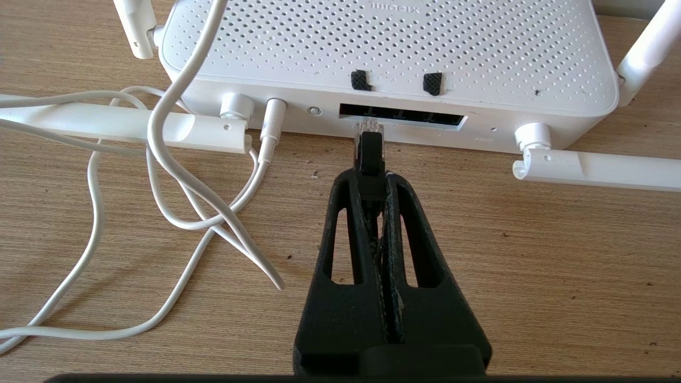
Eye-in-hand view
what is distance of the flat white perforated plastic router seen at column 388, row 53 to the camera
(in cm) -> approx. 14.3 cm
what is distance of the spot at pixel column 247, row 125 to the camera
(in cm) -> approx. 13.8 cm
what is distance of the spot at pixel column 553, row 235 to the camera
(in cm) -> approx. 15.8 cm
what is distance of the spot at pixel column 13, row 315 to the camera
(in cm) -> approx. 13.0 cm
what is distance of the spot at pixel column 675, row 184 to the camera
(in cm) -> approx. 14.1 cm
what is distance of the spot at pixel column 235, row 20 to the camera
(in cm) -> approx. 14.7 cm
